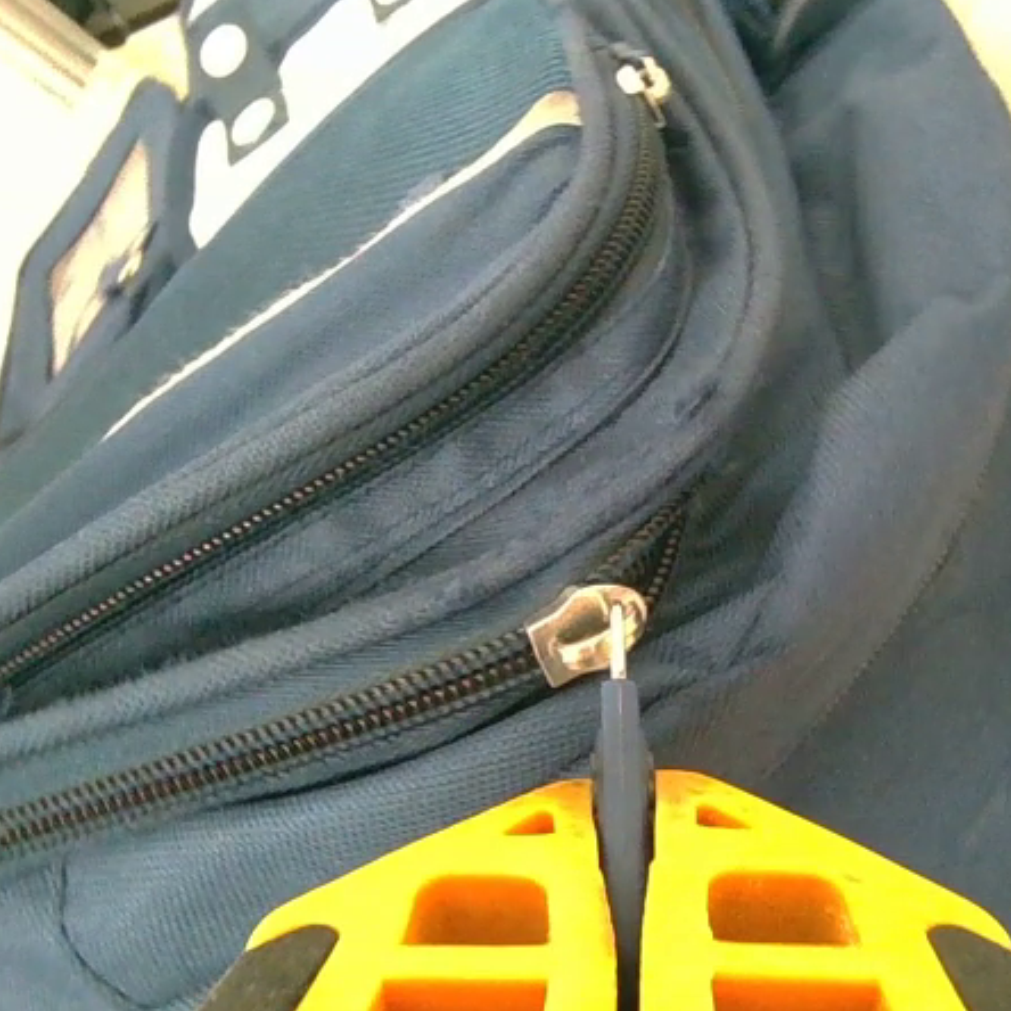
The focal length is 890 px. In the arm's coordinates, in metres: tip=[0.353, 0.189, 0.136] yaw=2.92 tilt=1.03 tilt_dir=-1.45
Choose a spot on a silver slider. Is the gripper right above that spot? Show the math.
Silver slider: at (584, 634)
Going straight down, the gripper lands at: (926, 898)
Gap right in the picture: about -0.010 m
Gap up in the picture: about 0.025 m
Picture right, in the arm's axes = (cos(yaw), sin(yaw)) = (cos(2.92), sin(2.92)) = (-0.976, 0.220)
Picture up, in the arm's axes = (-sin(yaw), cos(yaw)) = (-0.220, -0.976)
Move = gap right * picture right + gap up * picture up = -0.010 * (-0.976, 0.220) + 0.025 * (-0.220, -0.976) = (0.004, -0.027) m
Target = tip + move = (0.353, 0.189) + (0.004, -0.027) = (0.357, 0.162) m
Distance to move = sqrt(0.004^2 + (-0.027)^2) = 0.027 m
Lined up (within 0.02 m)? 0.027 >= 0.02, so no
